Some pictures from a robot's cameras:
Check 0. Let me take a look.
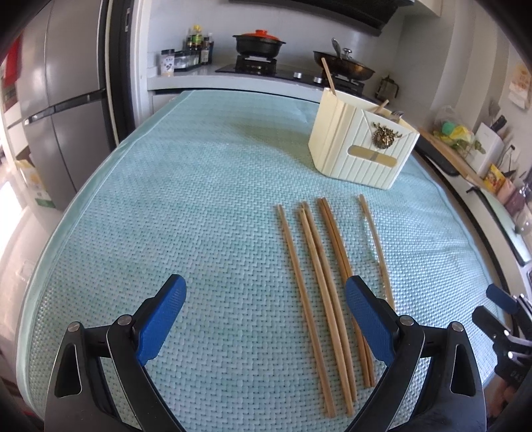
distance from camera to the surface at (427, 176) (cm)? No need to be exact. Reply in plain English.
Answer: 44 centimetres.
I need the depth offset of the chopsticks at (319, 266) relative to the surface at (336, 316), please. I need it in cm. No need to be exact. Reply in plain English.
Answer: Around 3 centimetres, I think.
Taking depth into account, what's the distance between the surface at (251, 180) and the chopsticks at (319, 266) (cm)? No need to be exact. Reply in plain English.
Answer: My estimate is 15 centimetres.
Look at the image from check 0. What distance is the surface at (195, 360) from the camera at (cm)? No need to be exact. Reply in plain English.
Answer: Roughly 12 centimetres from the viewpoint.
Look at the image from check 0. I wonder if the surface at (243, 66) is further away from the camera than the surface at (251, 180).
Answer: yes
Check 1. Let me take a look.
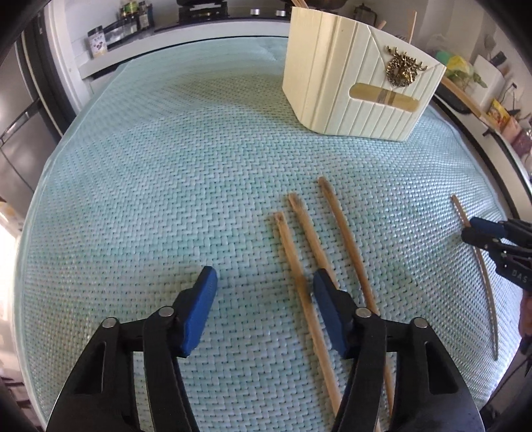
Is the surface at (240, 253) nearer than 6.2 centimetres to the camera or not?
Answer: no
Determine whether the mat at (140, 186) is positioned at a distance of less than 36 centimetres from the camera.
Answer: yes
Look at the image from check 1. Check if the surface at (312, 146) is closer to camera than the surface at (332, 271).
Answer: no
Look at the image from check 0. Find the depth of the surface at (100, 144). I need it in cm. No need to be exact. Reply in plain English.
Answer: About 65 centimetres from the camera.
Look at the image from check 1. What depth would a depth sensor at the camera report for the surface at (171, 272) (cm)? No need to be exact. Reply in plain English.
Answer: The camera is 12 centimetres from the surface at (171, 272).
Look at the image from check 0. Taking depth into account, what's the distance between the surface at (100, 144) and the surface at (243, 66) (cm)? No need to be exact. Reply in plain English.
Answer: Somewhere around 72 centimetres.
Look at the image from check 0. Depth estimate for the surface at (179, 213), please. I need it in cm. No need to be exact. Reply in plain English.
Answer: Maybe 22 centimetres.
